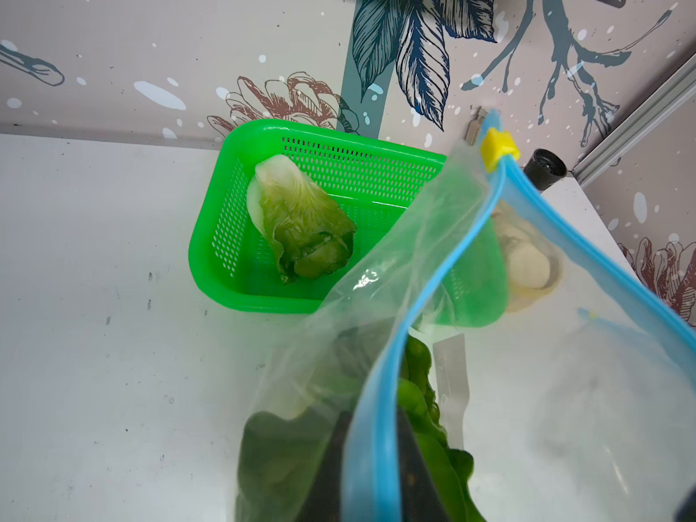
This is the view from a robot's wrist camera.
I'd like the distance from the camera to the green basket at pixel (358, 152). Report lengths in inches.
~17.5in
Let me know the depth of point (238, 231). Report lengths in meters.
~0.401m
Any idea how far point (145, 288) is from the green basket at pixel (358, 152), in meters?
~0.328m
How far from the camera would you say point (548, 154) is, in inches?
~19.0in
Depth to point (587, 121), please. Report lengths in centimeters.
~64.1cm
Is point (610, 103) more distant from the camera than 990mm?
No
